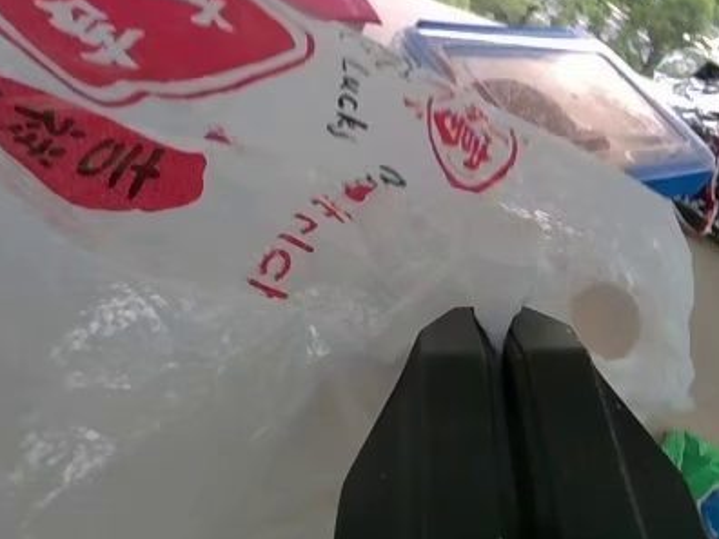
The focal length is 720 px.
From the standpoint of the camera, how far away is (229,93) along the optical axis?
0.444 ft

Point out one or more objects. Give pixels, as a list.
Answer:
- plastic bag (115,389)

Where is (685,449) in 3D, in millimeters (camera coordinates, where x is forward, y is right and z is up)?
(324, 153, -85)

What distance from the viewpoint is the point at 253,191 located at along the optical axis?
122mm

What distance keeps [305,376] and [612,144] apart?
0.331 m

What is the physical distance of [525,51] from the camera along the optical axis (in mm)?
420

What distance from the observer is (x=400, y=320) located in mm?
107

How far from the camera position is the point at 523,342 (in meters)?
0.081

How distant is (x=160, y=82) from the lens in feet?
0.433

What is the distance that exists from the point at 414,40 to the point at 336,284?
28.5 centimetres

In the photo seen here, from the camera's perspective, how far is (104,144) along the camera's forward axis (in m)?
0.121

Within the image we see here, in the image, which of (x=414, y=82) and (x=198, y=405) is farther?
(x=414, y=82)

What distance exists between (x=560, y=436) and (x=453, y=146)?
0.086 m

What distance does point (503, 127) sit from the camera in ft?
0.483

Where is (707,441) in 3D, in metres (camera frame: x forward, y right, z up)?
(0.328, 0.165, -0.082)

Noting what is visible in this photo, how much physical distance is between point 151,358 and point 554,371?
0.059 metres

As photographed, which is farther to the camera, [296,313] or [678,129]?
[678,129]

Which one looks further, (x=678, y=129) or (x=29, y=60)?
(x=678, y=129)
